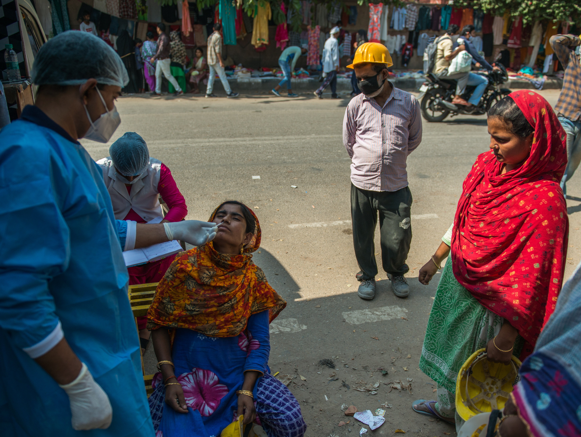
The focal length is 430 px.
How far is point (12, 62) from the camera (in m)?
3.379
